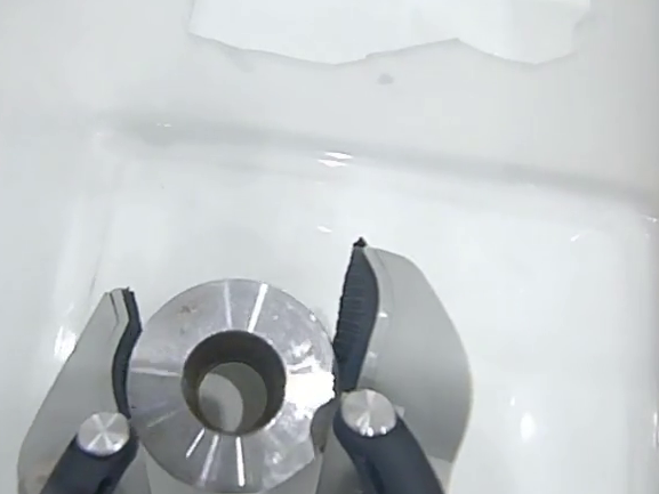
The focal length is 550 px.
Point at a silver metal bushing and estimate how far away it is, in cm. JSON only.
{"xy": [187, 419], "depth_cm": 9.7}
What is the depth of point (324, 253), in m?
0.157
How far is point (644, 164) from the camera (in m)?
0.147
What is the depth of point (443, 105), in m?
0.136
